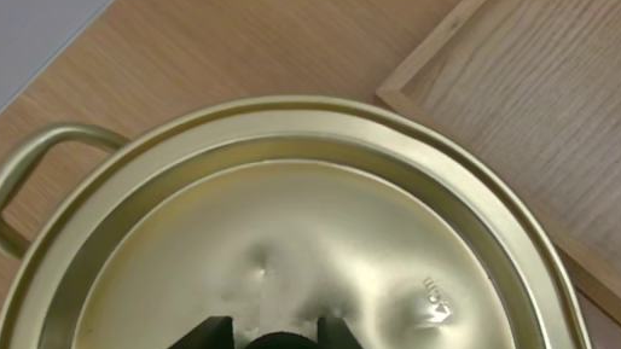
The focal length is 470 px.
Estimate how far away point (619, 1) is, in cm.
21.9
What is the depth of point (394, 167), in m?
0.14
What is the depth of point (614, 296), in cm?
18.8
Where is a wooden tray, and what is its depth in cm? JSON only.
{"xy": [563, 73], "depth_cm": 21.6}
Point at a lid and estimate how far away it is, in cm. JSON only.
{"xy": [278, 214], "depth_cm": 14.5}
